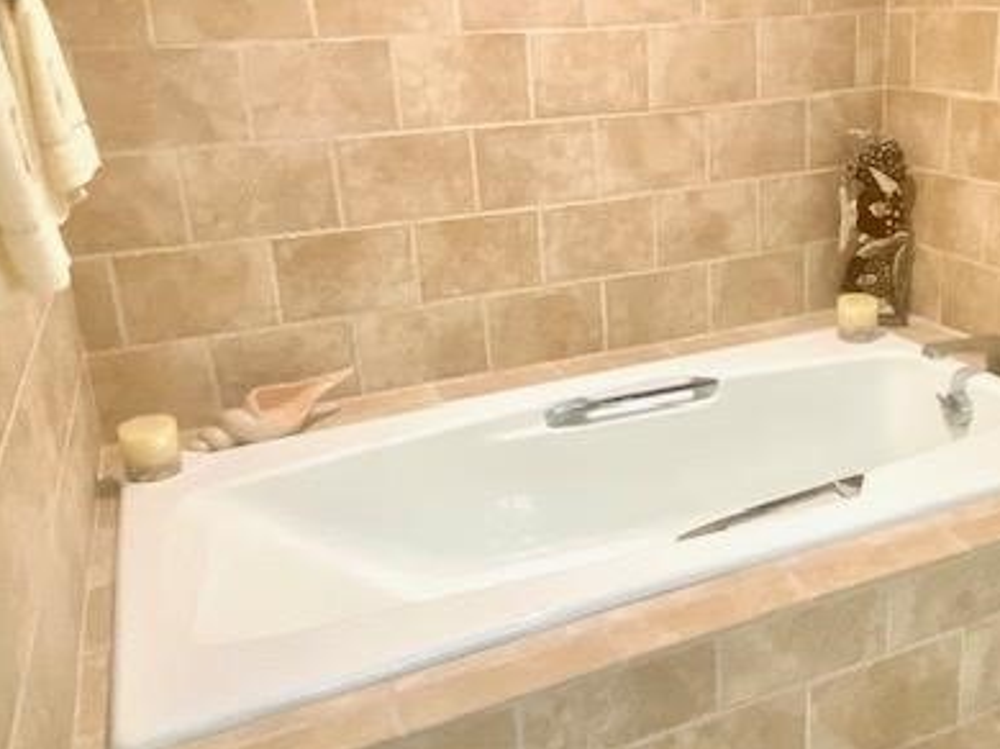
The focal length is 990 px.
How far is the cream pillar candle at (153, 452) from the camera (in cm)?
177.1
